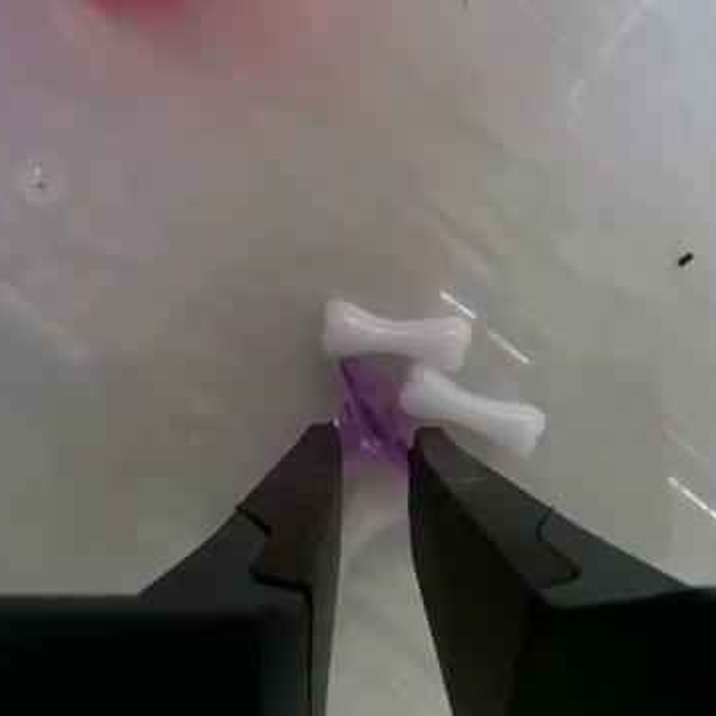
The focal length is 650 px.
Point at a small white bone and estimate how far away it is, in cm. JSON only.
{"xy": [432, 339], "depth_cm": 11.5}
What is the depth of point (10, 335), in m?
0.116
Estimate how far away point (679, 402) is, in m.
0.116
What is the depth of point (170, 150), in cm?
11.4
